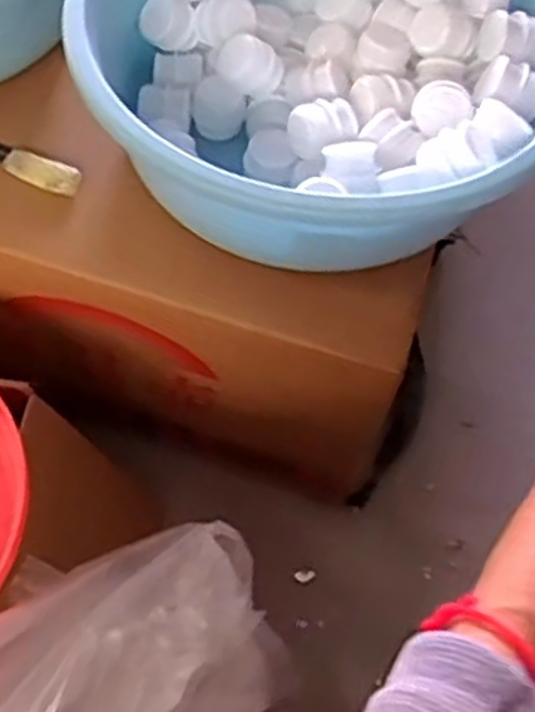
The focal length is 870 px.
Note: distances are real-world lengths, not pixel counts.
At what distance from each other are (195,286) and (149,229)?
5.8 cm

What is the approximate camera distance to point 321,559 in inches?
33.38

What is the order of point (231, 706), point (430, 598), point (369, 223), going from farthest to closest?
point (430, 598)
point (231, 706)
point (369, 223)

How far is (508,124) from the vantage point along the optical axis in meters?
0.606

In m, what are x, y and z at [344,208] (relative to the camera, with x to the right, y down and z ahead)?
(0.046, -0.090, 0.528)

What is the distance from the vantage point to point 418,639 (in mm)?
306

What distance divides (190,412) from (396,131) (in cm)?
31.0

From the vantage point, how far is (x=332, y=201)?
52.1 cm

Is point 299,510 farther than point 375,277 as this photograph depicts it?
Yes

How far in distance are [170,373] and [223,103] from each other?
0.230 meters

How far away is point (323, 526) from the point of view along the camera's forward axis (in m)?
0.863

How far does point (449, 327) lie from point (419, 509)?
0.690ft

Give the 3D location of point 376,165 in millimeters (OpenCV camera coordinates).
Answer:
(78, -136, 618)

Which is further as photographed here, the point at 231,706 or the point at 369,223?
the point at 231,706

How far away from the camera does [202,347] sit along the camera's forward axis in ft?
2.267

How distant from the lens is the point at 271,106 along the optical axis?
69.1 cm

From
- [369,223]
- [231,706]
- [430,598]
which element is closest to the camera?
[369,223]

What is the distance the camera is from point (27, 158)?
683 millimetres

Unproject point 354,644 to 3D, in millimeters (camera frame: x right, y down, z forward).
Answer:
(75, 250, 809)

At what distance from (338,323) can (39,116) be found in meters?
0.299

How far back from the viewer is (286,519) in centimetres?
86.6

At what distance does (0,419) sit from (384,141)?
339 mm

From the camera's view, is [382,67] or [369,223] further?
[382,67]
